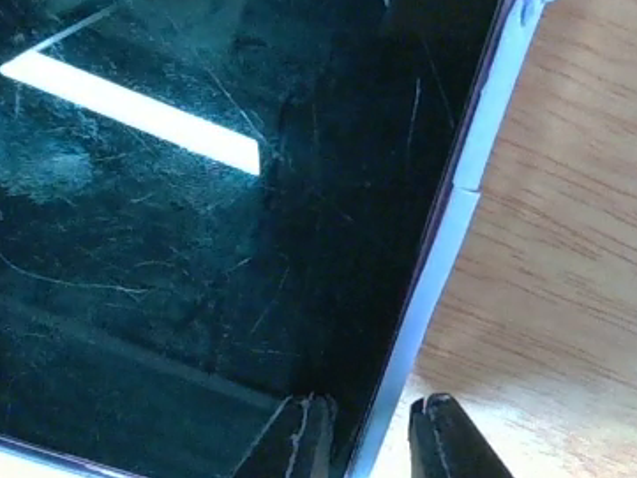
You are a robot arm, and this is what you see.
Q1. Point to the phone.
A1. column 159, row 119

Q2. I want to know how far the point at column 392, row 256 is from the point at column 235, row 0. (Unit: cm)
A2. 3.7 cm

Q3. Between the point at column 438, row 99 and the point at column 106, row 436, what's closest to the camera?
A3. the point at column 438, row 99

